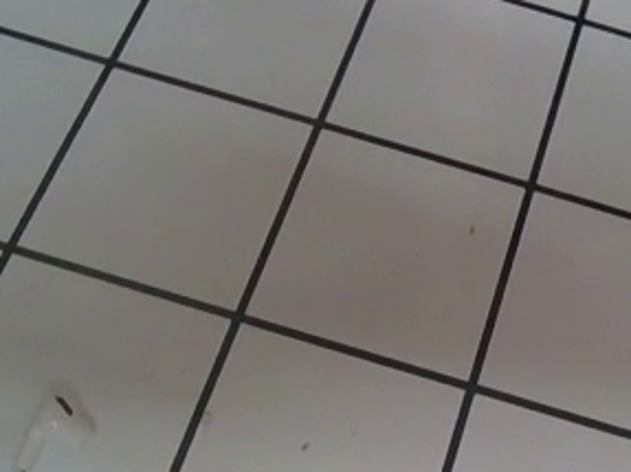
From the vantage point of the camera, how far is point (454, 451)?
33.2 centimetres

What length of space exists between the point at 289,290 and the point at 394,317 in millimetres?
45

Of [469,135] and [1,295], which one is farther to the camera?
[469,135]

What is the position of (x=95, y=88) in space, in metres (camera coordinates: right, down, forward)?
(-0.096, -0.064, 0.422)

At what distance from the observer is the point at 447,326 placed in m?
0.36

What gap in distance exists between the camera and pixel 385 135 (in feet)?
1.33

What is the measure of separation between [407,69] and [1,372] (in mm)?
221

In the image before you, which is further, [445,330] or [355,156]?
[355,156]

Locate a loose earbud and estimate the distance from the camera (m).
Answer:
(47,433), 0.346 m

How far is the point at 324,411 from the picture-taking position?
0.34m

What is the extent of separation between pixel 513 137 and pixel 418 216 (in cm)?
6.1

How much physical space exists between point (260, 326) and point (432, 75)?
5.80 inches

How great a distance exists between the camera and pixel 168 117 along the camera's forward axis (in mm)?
413

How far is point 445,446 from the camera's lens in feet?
1.09

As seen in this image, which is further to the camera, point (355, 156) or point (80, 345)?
point (355, 156)

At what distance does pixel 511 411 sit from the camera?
0.34 metres

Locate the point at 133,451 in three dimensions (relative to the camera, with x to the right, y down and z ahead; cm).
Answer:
(-7.0, 8.3, 34.1)

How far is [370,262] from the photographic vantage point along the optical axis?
0.37m
